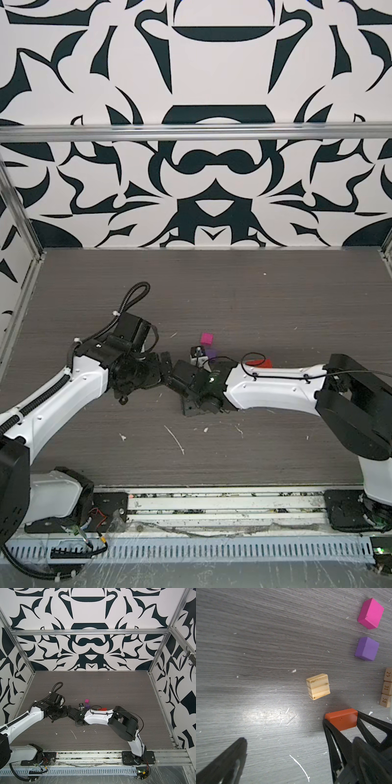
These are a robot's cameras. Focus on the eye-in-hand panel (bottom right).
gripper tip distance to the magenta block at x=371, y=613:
19.8 centimeters
